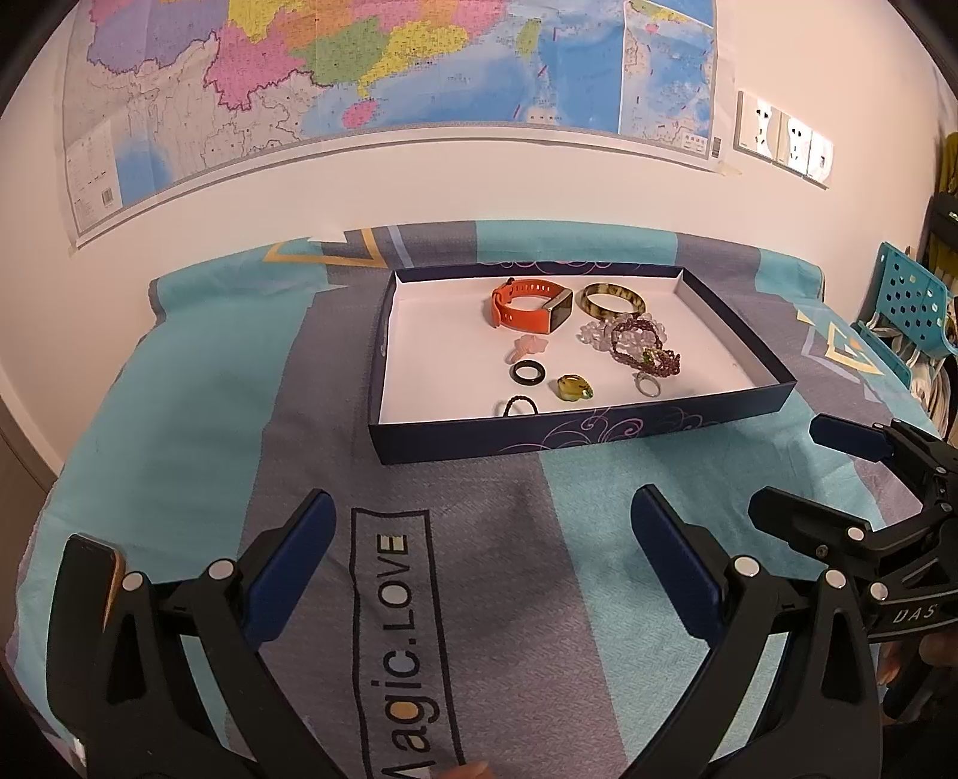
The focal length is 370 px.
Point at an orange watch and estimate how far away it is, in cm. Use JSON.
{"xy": [543, 320], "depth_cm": 27.4}
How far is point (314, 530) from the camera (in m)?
0.09
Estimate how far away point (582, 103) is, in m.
0.30
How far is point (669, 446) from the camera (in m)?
0.20
